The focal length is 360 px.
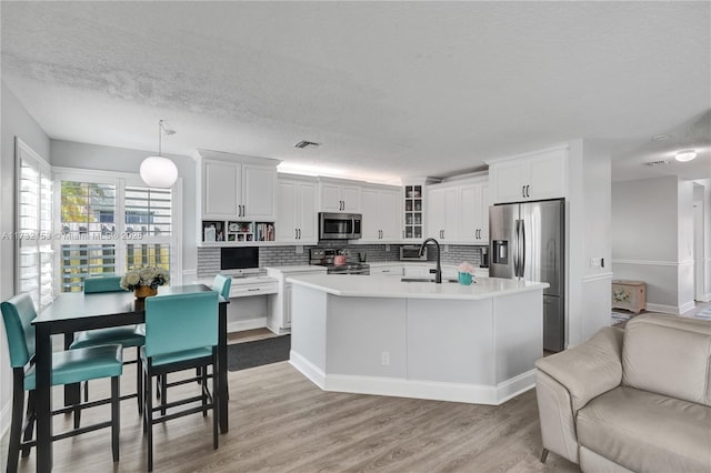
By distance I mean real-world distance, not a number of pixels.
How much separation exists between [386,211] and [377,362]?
12.9ft

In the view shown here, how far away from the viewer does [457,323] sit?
309 centimetres

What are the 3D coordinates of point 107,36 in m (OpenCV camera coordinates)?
(-1.44, -1.17, 2.09)

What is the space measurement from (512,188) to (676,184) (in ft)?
13.5

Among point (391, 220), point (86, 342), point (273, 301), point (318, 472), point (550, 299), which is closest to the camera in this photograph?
point (318, 472)

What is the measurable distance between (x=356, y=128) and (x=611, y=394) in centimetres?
311

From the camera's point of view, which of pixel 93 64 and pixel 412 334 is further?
pixel 412 334

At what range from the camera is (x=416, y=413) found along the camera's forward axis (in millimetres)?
2867

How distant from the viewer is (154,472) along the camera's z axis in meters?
2.16

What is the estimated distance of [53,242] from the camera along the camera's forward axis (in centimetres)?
431

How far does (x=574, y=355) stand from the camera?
7.45 feet

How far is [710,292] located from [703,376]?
8765 mm

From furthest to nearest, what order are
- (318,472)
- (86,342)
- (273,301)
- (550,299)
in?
1. (273,301)
2. (550,299)
3. (86,342)
4. (318,472)

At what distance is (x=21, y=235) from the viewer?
3023 mm

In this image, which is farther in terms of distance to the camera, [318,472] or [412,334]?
[412,334]

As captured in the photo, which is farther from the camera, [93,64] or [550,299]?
[550,299]

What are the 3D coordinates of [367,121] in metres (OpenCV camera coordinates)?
(0.12, -1.16, 3.63)

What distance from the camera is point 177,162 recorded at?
16.8ft

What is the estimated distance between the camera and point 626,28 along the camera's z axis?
2.00 m

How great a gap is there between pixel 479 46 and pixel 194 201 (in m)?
4.41

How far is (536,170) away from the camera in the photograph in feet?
15.4

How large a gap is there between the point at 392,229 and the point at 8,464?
18.9 ft

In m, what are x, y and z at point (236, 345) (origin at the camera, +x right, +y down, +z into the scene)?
(-1.57, 1.44, 4.71)
